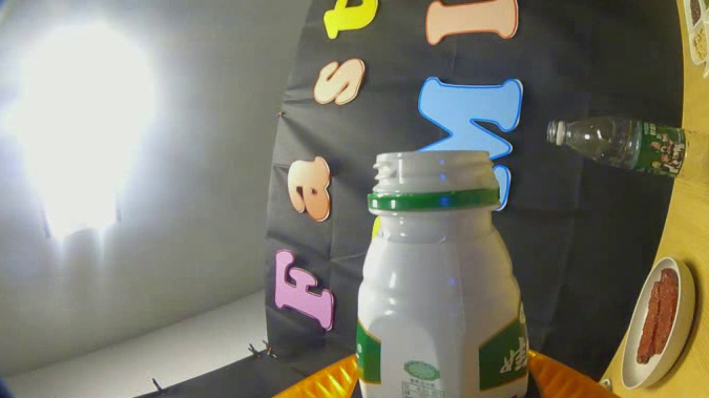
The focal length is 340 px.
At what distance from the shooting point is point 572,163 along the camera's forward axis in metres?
0.628

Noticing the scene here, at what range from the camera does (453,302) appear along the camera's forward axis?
82mm

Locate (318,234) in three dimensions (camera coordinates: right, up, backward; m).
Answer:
(-0.124, -0.135, -1.161)

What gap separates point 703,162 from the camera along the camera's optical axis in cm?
21.4

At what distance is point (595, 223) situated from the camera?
59.5 centimetres

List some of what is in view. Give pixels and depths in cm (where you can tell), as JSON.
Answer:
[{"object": "white plastic bottle", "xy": [441, 307], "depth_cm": 8.2}, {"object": "small divided dish", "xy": [706, 13]}, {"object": "bright lamp", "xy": [79, 112]}, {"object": "green label", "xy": [639, 148], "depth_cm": 25.9}]

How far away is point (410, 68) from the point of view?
928mm

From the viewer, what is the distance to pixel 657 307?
0.270 metres

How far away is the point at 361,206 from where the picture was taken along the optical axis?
1028 millimetres

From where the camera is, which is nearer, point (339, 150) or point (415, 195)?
point (415, 195)

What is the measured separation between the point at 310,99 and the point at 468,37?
23.85 inches

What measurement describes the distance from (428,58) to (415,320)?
3.153ft

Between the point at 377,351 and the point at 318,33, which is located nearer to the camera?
the point at 377,351

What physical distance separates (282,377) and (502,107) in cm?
126.0

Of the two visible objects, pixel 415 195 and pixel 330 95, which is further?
pixel 330 95

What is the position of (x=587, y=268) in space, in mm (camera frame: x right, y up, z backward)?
(494, -173, -605)

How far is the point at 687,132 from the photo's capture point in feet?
0.763

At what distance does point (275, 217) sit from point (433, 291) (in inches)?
50.88
